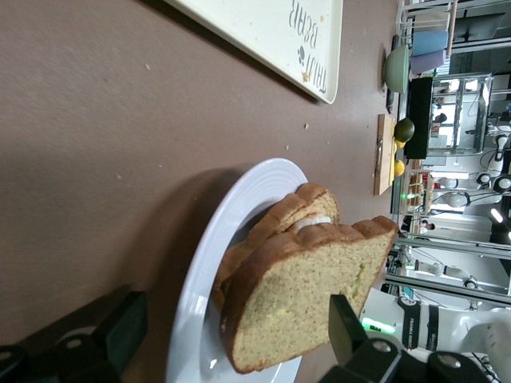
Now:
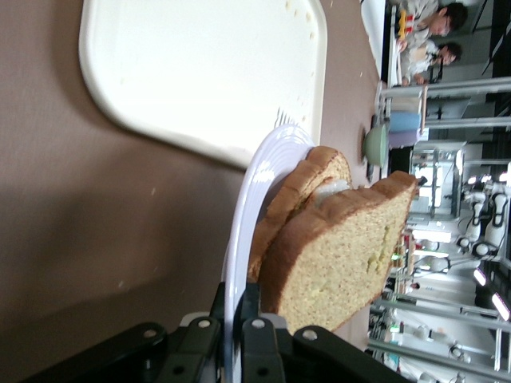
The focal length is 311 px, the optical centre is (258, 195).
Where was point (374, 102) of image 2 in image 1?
[395, 20]
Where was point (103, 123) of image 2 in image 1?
out of view
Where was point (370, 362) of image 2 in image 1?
on the gripper
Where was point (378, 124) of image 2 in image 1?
[399, 45]
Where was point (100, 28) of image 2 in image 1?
out of view
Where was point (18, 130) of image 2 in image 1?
out of view
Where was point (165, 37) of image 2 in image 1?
out of view
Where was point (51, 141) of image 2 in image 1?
out of view
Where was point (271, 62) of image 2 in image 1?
out of view
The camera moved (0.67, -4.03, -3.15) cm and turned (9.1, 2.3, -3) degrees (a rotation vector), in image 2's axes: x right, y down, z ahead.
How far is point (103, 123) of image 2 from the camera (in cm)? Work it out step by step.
In image 1: out of view, so can't triangulate
Estimated depth ≈ 15.9 cm
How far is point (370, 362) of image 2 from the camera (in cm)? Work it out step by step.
In image 1: it moves with the camera, so can't triangulate
Estimated depth ≈ 9.6 cm
